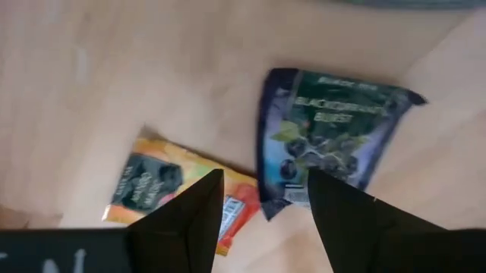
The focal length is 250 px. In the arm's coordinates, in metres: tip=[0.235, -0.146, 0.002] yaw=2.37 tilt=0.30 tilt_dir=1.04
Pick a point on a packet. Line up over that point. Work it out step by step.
Packet: at (331, 114)
Going straight down, the gripper lands at: (264, 164)
Offset right in the picture ≈ 0.027 m
Offset up in the picture ≈ 0.026 m
Picture right, in the arm's axes = (cos(yaw), sin(yaw)) = (cos(2.37), sin(2.37)) = (-0.717, 0.697)
Picture up, in the arm's axes = (-sin(yaw), cos(yaw)) = (-0.697, -0.717)
Move = offset right × picture right + offset up × picture up = 0.027 × (-0.717, 0.697) + 0.026 × (-0.697, -0.717) = (-0.037, 0.000) m
Goal = tip + move = (0.235, -0.146) + (-0.037, 0.000) = (0.198, -0.146) m
Length of the move = √((-0.037)² + 0.000²) = 0.037 m
Lined up before the move (within 0.02 m)? 0.037 ≥ 0.02, so no
